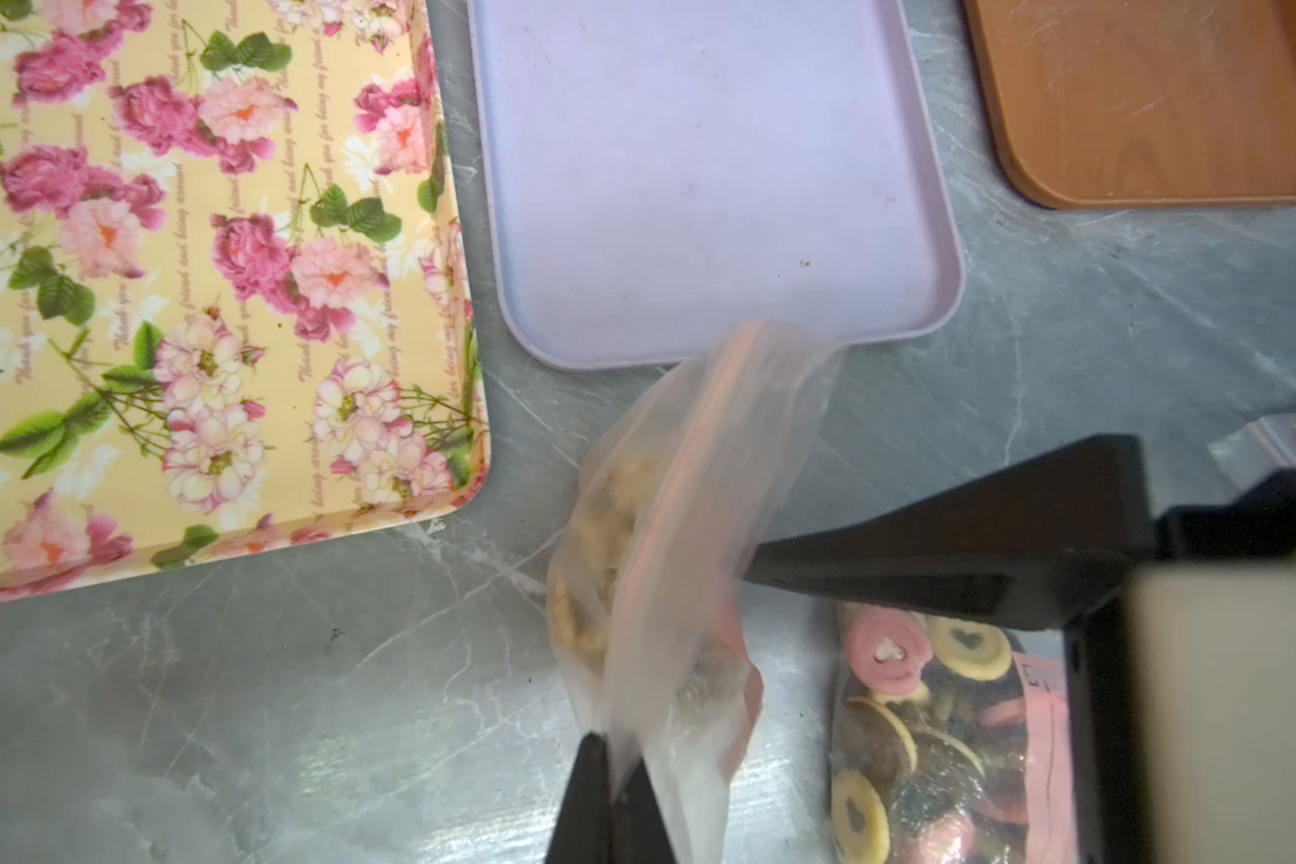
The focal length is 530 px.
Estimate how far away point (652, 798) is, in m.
0.077
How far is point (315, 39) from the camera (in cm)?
23.9
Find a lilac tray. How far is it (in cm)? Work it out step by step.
Location: (709, 148)
Endpoints: (488, 189), (934, 145)
Size in the image = sqrt((934 - 488)^2 + (189 - 145)^2) = 448 px
Real size: about 22.4 cm
Depth = focal length * real size / size in the image = 530 * 22.4 / 448 = 26.5 cm
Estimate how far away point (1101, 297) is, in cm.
27.8
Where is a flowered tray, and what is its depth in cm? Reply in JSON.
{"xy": [180, 377], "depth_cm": 20.9}
